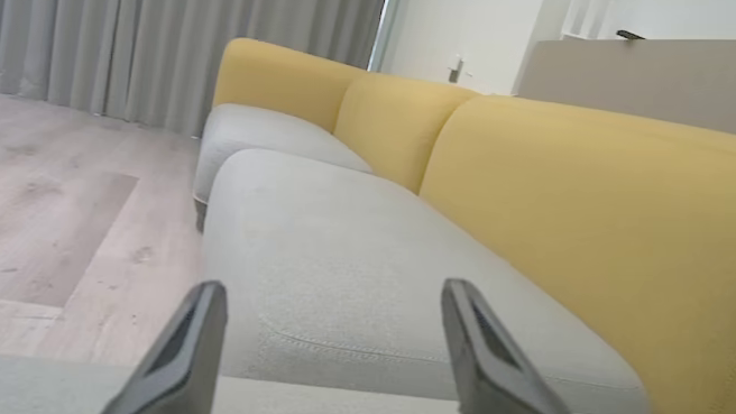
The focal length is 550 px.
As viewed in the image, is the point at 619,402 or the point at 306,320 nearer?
the point at 306,320

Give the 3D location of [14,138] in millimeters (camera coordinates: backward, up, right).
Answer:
(-2238, 295, -1502)

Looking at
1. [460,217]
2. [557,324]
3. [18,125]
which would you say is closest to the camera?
[557,324]

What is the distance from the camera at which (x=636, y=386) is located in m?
0.71

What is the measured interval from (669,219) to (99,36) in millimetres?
3306

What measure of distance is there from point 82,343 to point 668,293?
3.237 feet

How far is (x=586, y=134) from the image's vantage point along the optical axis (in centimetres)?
109.3

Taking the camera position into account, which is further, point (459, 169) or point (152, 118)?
point (152, 118)

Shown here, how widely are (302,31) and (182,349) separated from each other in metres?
3.66

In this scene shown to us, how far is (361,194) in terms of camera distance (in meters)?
1.20

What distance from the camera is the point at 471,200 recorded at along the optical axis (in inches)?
54.42

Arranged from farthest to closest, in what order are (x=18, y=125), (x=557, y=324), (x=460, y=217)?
(x=18, y=125)
(x=460, y=217)
(x=557, y=324)

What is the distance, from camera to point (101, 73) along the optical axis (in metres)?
3.26

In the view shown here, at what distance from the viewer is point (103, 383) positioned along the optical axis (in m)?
0.34

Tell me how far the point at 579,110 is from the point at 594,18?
0.80 metres

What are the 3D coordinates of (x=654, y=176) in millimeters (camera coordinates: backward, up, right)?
(-883, 46, 442)

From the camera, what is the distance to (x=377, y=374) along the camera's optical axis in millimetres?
568

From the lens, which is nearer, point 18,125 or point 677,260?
point 677,260

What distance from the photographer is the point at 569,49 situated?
172.6cm

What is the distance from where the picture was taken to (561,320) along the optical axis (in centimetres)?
80.2

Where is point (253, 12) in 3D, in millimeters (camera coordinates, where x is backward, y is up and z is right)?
(-3433, 1192, -713)

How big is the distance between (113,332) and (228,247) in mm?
426

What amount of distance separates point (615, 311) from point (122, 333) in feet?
2.96
